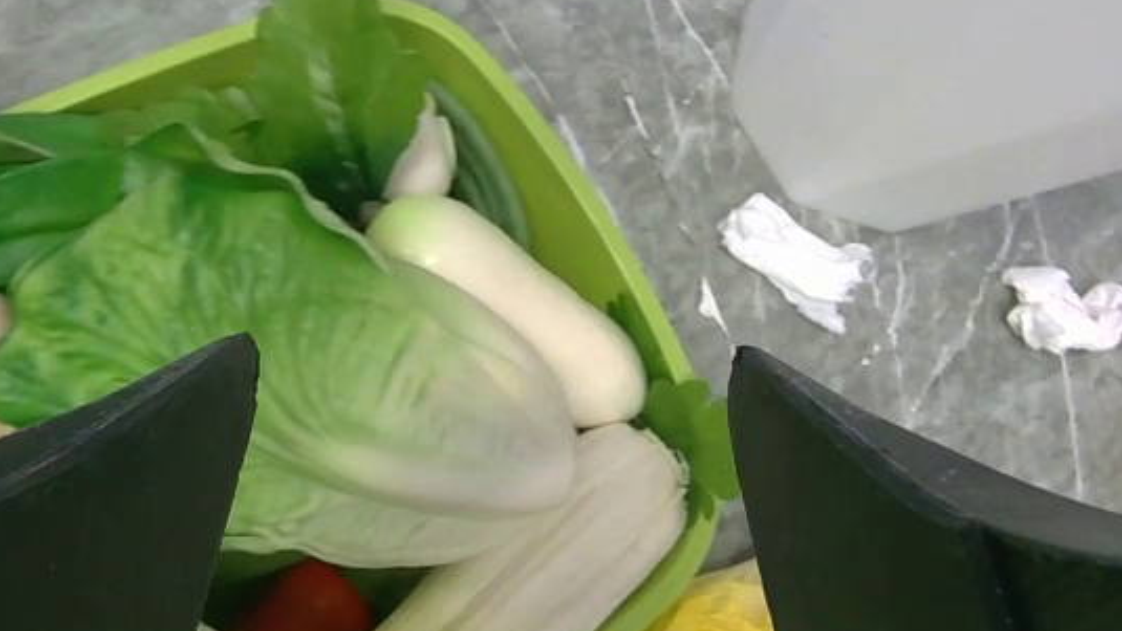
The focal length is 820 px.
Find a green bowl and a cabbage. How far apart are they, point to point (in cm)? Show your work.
Green bowl: at (579, 244), depth ≈ 34.5 cm
Cabbage: at (412, 437), depth ≈ 23.3 cm
Gap across the image ≈ 8.0 cm
Depth gap = 34.5 - 23.3 = 11.2 cm
Total distance = sqrt(gap across the image^2 + depth gap^2) = sqrt(8.0^2 + 11.2^2) = 13.8 cm
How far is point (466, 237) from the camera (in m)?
0.309
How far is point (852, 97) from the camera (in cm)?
35.6
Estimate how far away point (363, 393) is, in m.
0.229
